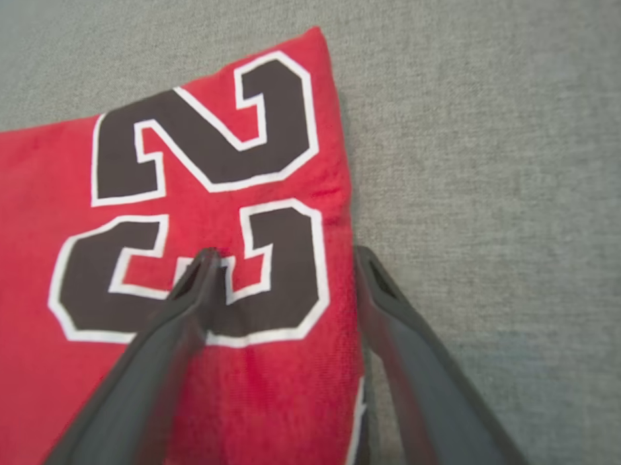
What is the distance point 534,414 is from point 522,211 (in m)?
0.06

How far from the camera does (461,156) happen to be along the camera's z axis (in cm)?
10.9

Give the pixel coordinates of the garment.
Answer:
[14, 224]

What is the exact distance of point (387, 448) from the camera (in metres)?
0.09

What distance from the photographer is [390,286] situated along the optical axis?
0.09m

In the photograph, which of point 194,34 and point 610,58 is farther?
point 194,34

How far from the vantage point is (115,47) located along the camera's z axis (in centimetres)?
17.2

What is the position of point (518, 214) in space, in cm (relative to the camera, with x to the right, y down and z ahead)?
(6.0, -0.5, 10.1)

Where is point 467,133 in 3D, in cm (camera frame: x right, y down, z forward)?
(5.0, -3.2, 11.1)

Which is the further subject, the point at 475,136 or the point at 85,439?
the point at 475,136

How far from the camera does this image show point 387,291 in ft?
0.29

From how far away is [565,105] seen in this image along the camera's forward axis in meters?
0.11

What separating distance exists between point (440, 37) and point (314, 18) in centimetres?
5.3

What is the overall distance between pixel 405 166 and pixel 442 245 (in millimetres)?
28

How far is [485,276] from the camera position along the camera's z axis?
0.10 meters

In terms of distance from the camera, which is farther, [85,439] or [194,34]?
[194,34]

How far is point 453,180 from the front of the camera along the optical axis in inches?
4.23
